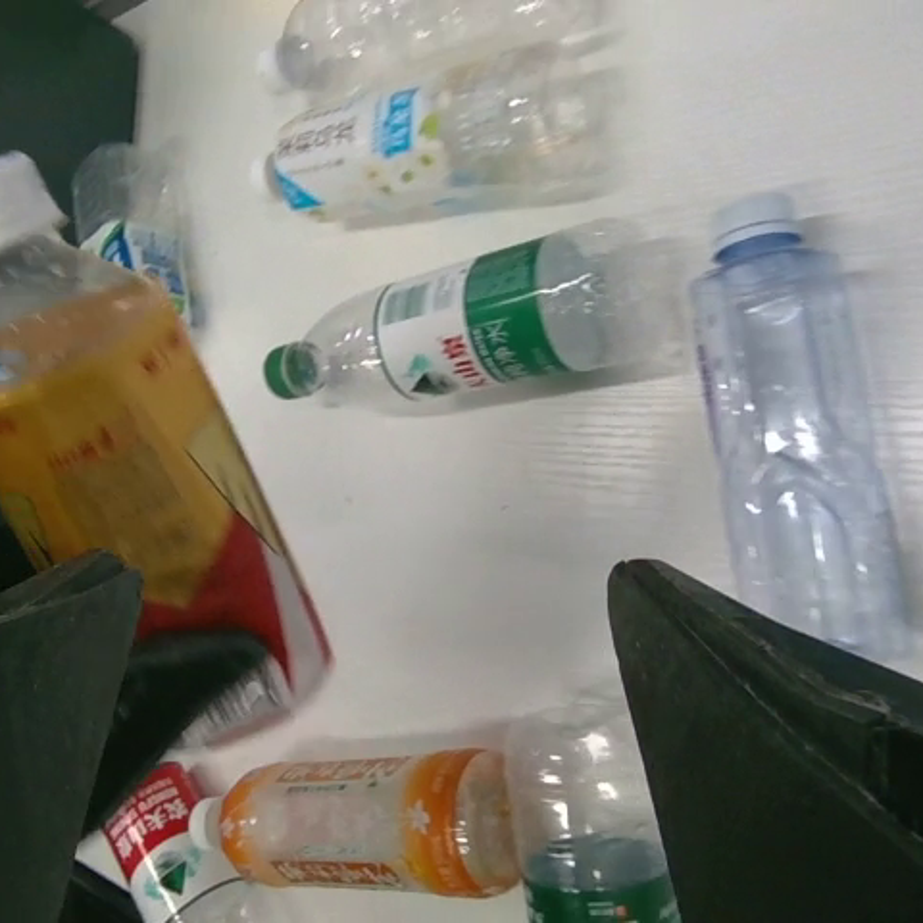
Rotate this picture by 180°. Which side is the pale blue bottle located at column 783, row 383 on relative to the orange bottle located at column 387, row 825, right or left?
left
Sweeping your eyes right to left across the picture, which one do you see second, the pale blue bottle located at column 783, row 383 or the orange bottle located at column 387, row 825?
the orange bottle
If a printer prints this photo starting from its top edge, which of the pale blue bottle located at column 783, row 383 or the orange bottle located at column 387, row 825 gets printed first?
the pale blue bottle
